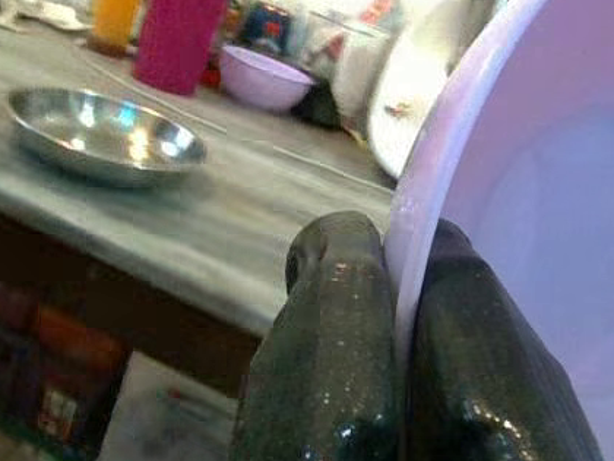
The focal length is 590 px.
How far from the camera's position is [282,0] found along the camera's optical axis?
0.95 meters

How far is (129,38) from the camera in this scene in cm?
82.4

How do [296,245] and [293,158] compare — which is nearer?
[296,245]

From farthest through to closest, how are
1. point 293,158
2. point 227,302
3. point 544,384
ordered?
point 293,158, point 227,302, point 544,384

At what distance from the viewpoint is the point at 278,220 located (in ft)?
1.62

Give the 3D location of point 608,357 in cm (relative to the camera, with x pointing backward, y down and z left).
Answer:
(-13.6, 2.9, -7.0)

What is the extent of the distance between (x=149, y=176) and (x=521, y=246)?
1.136ft

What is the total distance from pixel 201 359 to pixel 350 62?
2.109ft

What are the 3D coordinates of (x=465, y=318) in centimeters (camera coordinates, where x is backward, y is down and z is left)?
(-6.5, 1.0, -1.7)

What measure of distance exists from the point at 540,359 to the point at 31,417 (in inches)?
46.76

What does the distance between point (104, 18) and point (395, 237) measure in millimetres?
824

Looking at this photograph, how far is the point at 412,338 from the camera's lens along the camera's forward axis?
0.226 ft

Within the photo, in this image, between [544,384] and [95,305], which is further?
[95,305]

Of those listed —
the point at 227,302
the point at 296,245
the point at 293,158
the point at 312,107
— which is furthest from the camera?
the point at 312,107

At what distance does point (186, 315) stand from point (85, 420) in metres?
0.80

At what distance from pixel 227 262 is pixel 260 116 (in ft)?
1.52

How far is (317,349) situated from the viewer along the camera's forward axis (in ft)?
0.20

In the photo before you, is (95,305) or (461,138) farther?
(95,305)

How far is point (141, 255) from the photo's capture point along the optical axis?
0.37m

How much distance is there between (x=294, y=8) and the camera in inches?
37.34

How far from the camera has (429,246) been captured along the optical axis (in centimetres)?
7.2

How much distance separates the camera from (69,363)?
1.03 metres

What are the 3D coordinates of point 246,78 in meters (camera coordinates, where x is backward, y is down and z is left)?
(-0.819, -0.214, 0.085)
